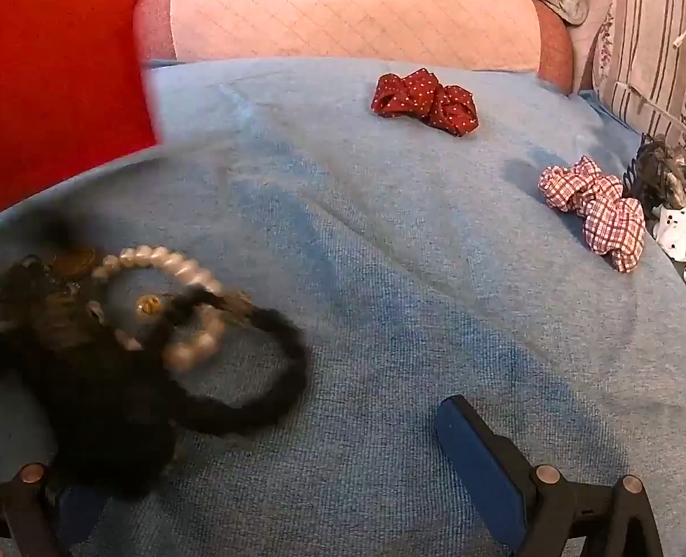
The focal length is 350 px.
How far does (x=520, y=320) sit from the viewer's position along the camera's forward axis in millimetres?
147

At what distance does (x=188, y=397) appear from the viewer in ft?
0.353

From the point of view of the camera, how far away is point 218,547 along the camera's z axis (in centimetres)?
7.7

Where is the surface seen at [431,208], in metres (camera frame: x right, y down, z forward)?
(0.052, -0.040, 0.196)

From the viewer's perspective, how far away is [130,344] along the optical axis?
110 millimetres

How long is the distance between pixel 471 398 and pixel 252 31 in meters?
0.574

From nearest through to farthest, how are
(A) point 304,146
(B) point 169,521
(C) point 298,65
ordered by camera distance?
(B) point 169,521 < (A) point 304,146 < (C) point 298,65

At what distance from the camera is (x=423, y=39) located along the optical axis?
466mm

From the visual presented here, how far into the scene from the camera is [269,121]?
0.862 feet

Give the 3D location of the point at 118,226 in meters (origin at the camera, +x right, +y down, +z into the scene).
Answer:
(-0.126, -0.032, 0.169)

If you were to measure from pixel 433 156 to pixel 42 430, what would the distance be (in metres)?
0.278

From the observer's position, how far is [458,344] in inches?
5.29

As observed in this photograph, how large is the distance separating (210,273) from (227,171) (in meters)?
0.090

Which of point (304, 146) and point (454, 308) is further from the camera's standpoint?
point (304, 146)

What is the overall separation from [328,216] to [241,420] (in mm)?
112

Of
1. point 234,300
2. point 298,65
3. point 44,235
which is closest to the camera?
point 234,300

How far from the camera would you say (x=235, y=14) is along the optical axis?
1.392 feet

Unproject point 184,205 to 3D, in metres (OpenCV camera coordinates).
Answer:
(-0.089, -0.043, 0.184)

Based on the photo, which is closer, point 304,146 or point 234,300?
point 234,300

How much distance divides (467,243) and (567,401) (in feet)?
0.311

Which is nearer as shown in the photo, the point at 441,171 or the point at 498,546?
the point at 498,546

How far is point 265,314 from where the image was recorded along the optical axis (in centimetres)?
13.4

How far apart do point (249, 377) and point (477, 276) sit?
11.4 cm
